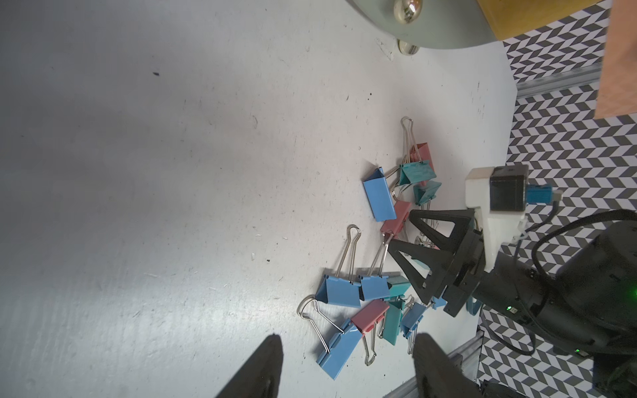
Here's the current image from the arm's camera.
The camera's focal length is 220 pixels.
1. Check whether the blue clip near column 337, row 292 sits less than 3 inches away from the jaw tips.
No
